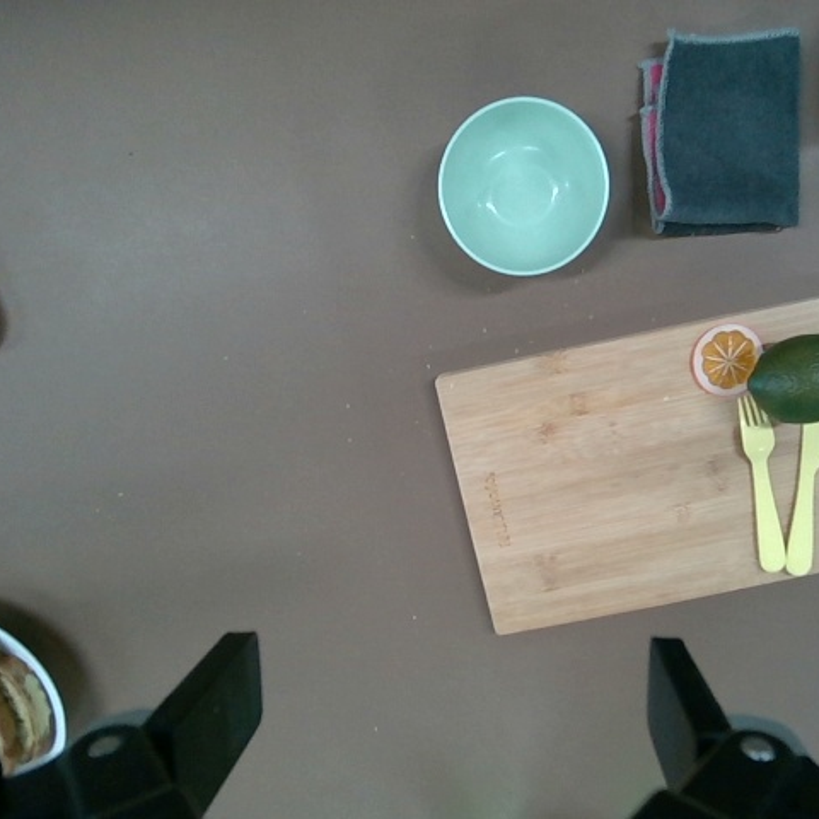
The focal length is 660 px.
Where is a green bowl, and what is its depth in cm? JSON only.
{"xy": [522, 183], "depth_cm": 50.0}
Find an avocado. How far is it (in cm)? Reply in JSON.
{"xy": [809, 377], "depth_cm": 47.6}
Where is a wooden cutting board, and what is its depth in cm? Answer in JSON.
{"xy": [637, 470], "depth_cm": 55.2}
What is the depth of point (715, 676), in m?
0.61
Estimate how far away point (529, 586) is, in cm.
57.8
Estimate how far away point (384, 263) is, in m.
0.53
